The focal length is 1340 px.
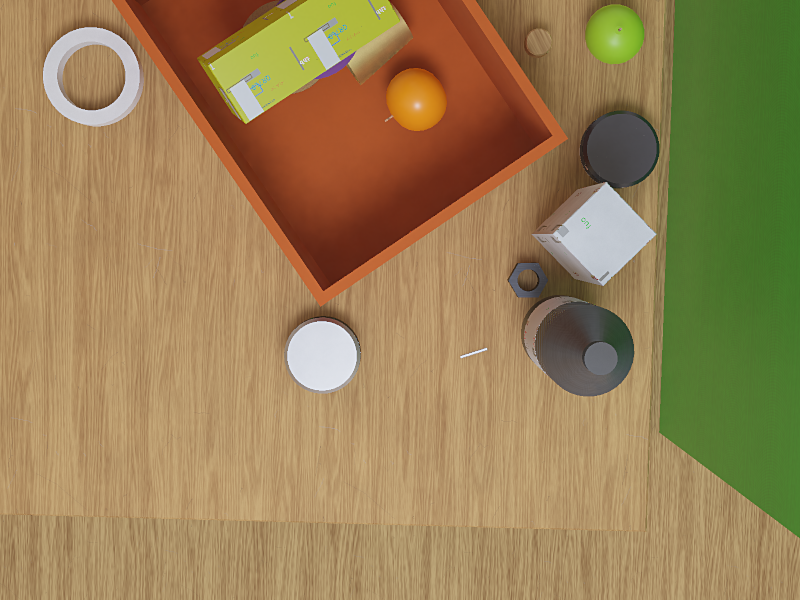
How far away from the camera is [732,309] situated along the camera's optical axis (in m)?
1.915

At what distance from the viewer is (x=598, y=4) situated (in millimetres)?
1507

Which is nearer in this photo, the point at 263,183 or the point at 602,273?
the point at 602,273

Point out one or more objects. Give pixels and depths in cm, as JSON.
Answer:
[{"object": "nut", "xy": [538, 286], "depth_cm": 150.2}, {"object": "cylinder", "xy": [538, 43], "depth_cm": 148.6}]

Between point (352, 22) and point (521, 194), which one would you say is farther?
point (521, 194)

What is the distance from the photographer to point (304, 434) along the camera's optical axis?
5.019ft

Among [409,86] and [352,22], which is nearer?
[352,22]

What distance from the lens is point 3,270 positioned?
59.85 inches

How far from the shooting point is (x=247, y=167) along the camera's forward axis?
1456 millimetres

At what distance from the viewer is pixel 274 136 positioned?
1.511m

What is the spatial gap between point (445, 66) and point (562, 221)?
275 mm

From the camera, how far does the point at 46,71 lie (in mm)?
1486

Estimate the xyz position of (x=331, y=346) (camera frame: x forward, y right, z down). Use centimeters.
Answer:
(149.0, -7.6, 5.2)

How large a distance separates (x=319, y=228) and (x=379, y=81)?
17.8 centimetres

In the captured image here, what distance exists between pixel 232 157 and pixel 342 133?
0.196 meters

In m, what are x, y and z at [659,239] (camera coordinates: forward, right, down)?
(2.400, 0.464, -0.108)

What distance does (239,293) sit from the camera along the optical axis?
152.2 centimetres

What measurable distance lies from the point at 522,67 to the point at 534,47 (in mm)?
32
